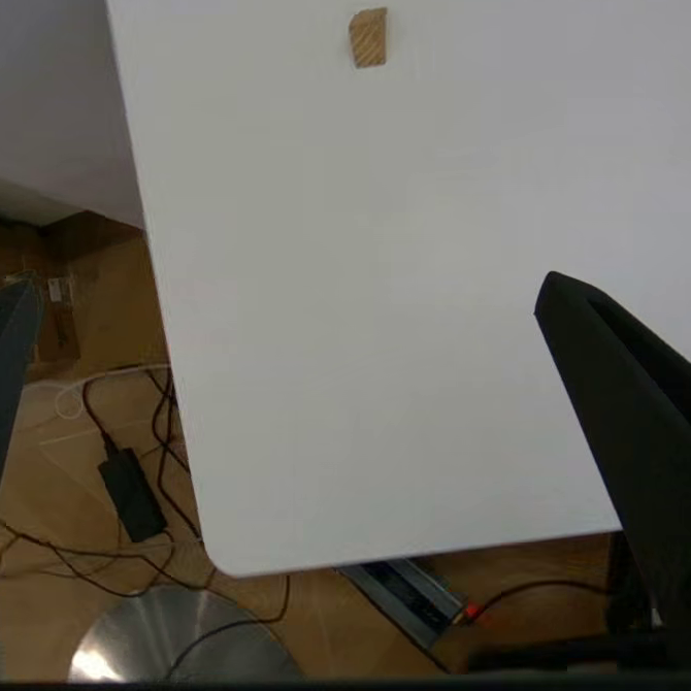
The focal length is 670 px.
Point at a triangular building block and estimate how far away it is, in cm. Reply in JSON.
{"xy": [368, 37], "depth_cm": 52.4}
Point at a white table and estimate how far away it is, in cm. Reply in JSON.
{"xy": [401, 360], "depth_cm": 50.9}
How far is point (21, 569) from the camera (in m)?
1.57
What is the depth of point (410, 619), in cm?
119.3
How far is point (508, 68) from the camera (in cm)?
49.5
